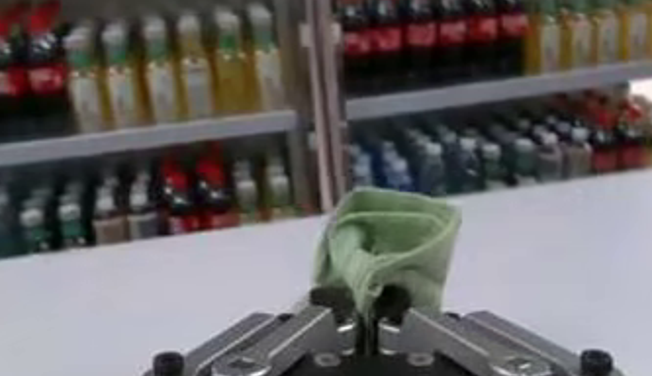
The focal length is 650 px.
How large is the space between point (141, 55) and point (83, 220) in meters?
0.354

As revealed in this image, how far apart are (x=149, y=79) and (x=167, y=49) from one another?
0.067 meters

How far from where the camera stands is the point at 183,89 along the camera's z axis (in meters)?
1.276

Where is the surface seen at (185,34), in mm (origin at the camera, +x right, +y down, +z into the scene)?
(-277, -301, 1245)

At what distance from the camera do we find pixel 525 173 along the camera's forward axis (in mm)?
1475

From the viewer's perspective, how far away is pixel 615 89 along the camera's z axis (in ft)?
5.663

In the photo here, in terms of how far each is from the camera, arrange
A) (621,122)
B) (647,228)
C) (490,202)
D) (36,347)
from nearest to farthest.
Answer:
(36,347)
(647,228)
(490,202)
(621,122)

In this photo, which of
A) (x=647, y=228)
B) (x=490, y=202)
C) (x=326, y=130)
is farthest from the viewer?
(x=326, y=130)

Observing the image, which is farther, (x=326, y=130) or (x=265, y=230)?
(x=326, y=130)

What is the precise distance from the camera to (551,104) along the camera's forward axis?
1.666 meters

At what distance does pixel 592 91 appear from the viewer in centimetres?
166.6

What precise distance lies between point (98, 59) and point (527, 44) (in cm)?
91.2

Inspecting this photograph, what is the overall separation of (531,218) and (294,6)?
750 mm

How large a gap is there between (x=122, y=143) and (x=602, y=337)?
1023 millimetres

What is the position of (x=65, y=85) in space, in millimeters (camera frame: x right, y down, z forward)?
(-503, -198, 1228)

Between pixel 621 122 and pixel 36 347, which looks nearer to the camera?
pixel 36 347

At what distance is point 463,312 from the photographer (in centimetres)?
47.0

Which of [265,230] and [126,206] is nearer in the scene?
[265,230]

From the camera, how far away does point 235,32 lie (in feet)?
4.167

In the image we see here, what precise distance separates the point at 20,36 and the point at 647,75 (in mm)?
1345

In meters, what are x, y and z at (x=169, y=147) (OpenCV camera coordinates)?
(-0.357, -0.093, 1.465)

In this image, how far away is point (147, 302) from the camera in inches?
20.11

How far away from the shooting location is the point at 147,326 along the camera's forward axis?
483mm
